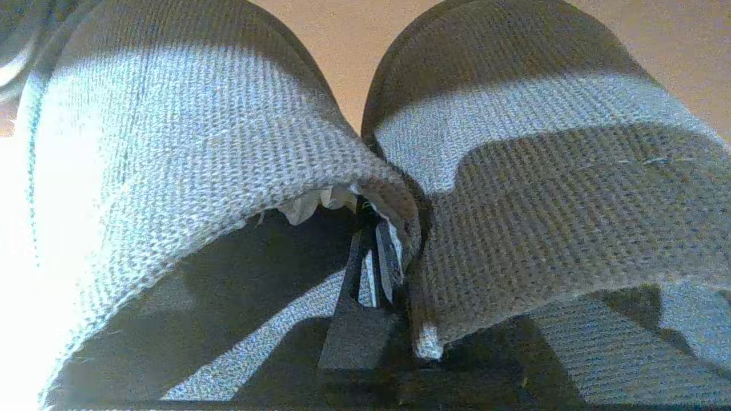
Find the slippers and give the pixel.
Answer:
(240, 148)

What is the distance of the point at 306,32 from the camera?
0.869ft
